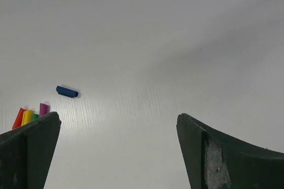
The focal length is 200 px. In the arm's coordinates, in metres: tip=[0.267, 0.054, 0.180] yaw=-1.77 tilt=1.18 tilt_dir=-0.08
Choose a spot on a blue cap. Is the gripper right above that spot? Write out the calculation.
Blue cap: at (67, 92)
Where the gripper would land: (154, 133)
Gap right in the picture ≈ -0.151 m
Gap up in the picture ≈ 0.074 m
Picture right, in the arm's axes = (cos(yaw), sin(yaw)) = (cos(-1.77), sin(-1.77)) = (-0.198, -0.980)
Picture up, in the arm's axes = (-sin(yaw), cos(yaw)) = (0.980, -0.198)
Move = gap right × picture right + gap up × picture up = -0.151 × (-0.198, -0.980) + 0.074 × (0.980, -0.198) = (0.102, 0.133) m
Goal = tip + move = (0.267, 0.054) + (0.102, 0.133) = (0.369, 0.187) m
Length of the move = √(0.102² + 0.133²) = 0.168 m
Lined up (within 0.02 m)? 0.168 ≥ 0.02, so no
